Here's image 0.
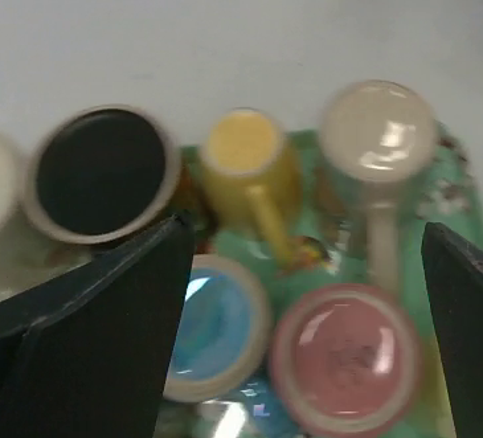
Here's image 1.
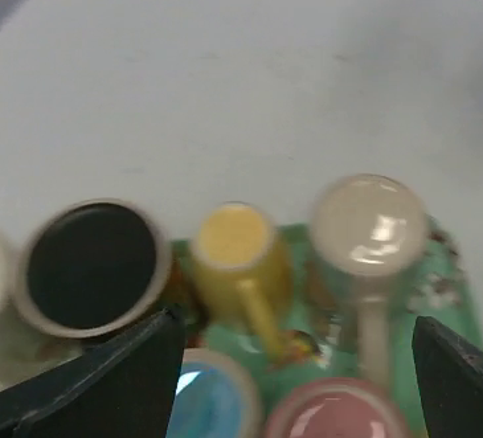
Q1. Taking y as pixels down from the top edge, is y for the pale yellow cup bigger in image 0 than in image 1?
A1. No

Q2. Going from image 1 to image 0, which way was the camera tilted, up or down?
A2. Down

